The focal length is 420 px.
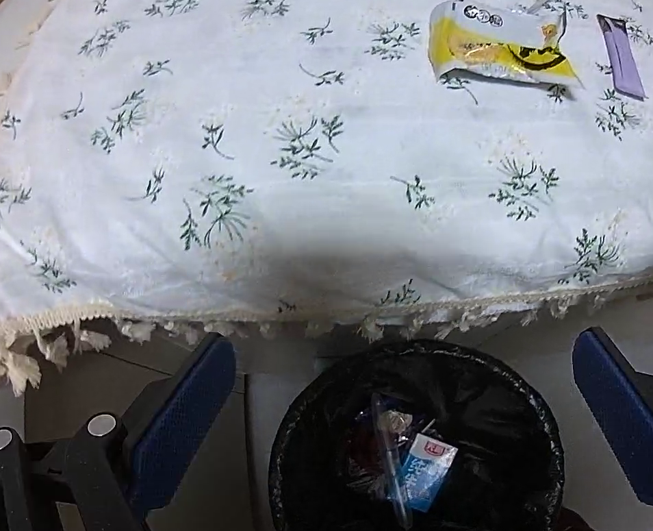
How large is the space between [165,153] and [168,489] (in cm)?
18.0

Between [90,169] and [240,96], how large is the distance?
0.098m

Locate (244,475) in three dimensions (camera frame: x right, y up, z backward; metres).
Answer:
(-0.190, -0.449, -0.816)

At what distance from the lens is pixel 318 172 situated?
20.5 cm

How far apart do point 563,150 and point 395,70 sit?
0.111 metres

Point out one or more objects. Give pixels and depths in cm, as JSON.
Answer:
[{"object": "yellow snack bag", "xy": [499, 50], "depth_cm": 21.7}, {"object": "black-lined trash bin", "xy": [297, 499], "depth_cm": 37.7}, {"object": "floral tablecloth", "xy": [297, 156], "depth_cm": 21.0}, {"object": "blue milk carton", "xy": [425, 471], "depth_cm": 53.1}, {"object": "purple wrapper", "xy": [622, 57], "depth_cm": 23.1}]

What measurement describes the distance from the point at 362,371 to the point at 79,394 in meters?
0.264

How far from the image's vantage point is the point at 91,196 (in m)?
0.205

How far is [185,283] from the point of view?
202 millimetres

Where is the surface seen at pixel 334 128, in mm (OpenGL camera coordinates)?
(3, 72, -215)

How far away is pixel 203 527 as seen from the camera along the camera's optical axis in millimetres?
548

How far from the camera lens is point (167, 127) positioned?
220 mm

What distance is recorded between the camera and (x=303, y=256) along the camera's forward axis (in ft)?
0.629

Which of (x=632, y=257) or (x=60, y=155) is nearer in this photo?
(x=632, y=257)

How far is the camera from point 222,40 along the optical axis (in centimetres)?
24.6

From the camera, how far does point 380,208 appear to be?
19.7cm

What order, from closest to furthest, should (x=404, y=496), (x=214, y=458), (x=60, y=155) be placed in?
(x=60, y=155)
(x=404, y=496)
(x=214, y=458)

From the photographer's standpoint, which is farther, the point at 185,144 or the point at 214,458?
the point at 214,458
